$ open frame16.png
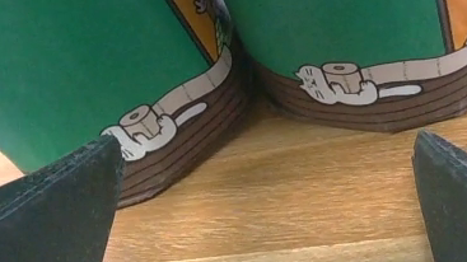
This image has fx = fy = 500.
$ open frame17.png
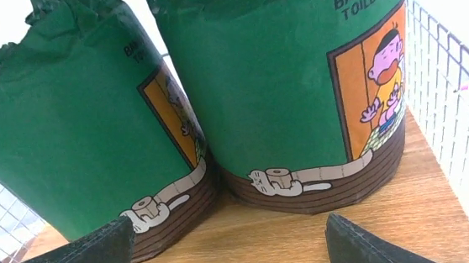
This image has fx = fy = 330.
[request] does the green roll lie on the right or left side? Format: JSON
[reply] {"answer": "left"}
